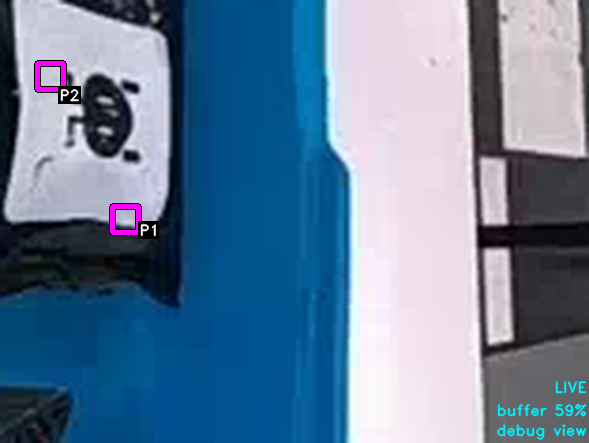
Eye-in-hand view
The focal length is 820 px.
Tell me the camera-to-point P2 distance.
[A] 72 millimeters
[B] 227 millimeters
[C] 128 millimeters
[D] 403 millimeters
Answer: B
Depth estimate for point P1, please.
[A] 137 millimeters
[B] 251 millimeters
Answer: B
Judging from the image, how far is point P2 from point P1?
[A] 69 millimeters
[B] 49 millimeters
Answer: B
